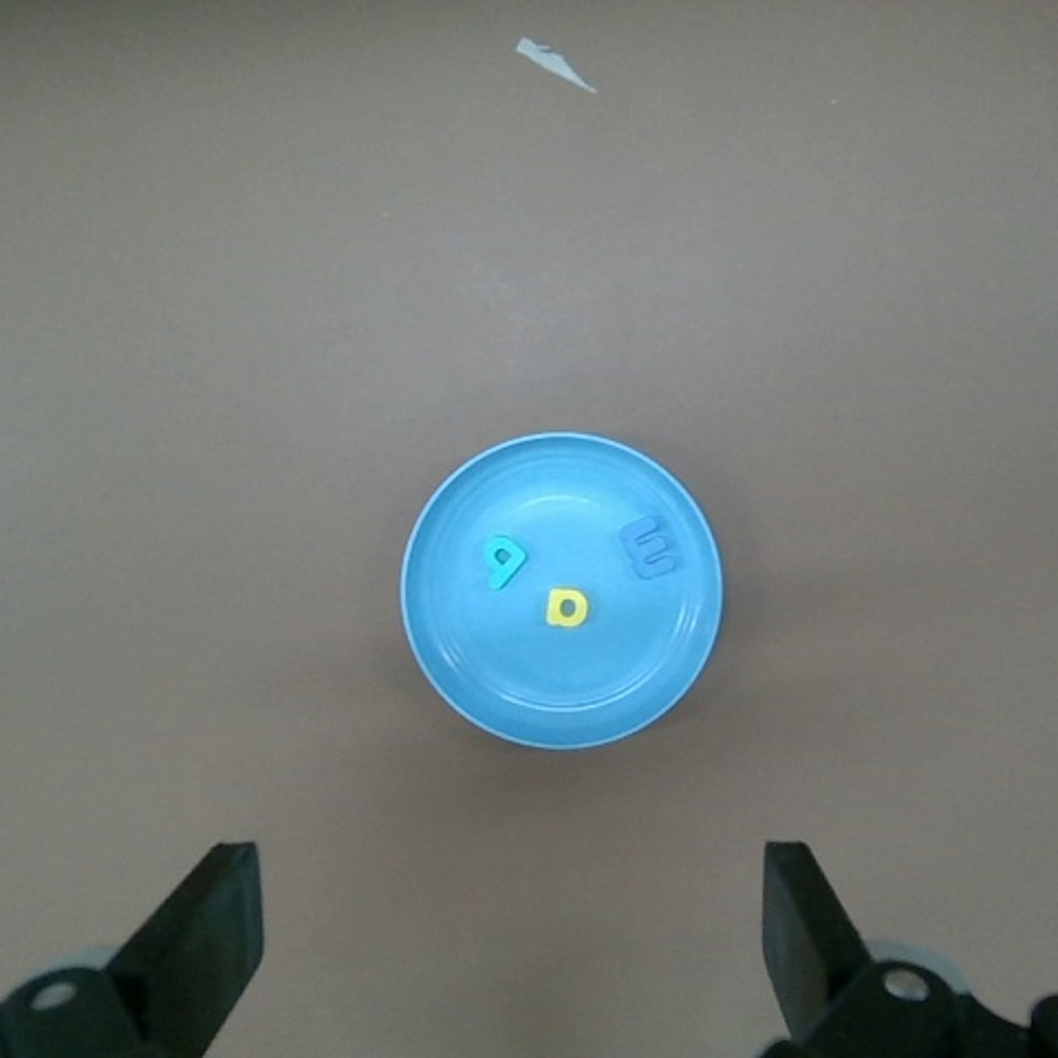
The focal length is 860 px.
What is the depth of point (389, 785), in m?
0.563
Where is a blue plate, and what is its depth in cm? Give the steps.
Pixel: (558, 574)
Endpoints: (402, 591), (721, 591)
Size in the image = 721 - 402 = 319 px
Real size ≈ 19.7 cm
Distance from the camera = focal length × real size / size in the image = 860 × 19.7 / 319 = 53.1 cm
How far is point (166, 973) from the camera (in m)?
0.116
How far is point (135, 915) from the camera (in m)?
0.573
